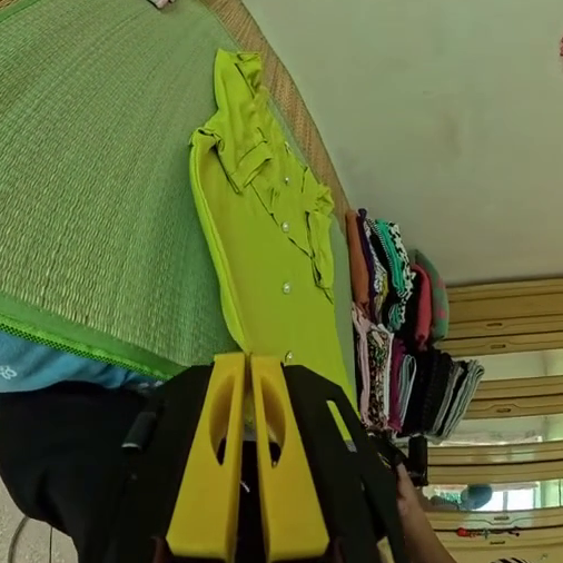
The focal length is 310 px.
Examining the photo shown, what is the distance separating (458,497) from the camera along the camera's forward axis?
7.908ft

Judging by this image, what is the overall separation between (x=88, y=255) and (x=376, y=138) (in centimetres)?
222.0

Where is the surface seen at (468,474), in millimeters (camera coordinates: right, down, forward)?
(1995, 1791, 2456)

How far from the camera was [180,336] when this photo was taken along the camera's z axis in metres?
0.581

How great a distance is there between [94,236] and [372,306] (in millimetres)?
1959

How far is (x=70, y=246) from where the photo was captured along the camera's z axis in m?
0.404

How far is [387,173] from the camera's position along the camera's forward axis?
7.917ft

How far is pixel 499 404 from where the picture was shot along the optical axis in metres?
2.695

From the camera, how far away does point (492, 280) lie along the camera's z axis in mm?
3375

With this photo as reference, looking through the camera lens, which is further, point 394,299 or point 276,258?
point 394,299

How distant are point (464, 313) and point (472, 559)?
103.34 inches

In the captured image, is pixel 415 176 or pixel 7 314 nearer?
pixel 7 314

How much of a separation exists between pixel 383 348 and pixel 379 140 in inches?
57.90

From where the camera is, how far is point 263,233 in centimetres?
105.1

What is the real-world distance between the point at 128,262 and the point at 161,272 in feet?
0.269

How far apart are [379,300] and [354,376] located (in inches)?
21.98

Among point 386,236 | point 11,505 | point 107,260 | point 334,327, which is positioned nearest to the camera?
point 107,260

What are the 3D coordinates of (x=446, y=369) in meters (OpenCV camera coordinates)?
(1.501, 0.705, 2.535)

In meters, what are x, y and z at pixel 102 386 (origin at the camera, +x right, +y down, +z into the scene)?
(-0.322, 0.175, 0.480)

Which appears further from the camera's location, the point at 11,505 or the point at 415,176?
the point at 415,176

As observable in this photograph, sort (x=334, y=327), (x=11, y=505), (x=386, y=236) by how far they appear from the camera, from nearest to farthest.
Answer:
1. (x=11, y=505)
2. (x=334, y=327)
3. (x=386, y=236)

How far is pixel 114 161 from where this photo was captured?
20.69 inches

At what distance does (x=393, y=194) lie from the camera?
8.516ft
